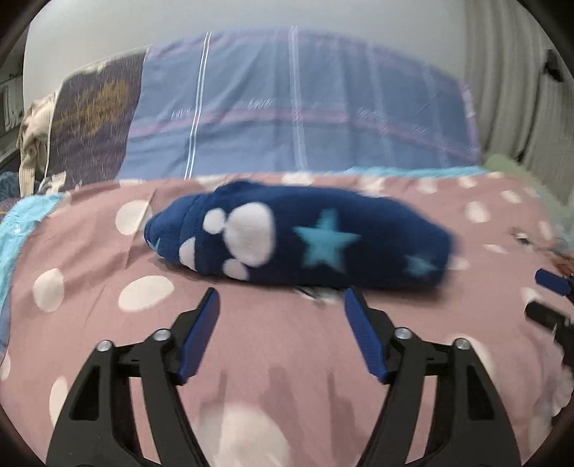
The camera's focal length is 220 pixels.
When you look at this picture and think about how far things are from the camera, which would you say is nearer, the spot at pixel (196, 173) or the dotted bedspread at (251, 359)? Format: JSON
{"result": "dotted bedspread at (251, 359)"}
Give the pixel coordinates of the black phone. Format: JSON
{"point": null}
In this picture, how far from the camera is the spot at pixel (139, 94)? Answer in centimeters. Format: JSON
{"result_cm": 51.8}
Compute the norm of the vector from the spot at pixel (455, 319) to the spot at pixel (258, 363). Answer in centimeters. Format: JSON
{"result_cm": 20.5}
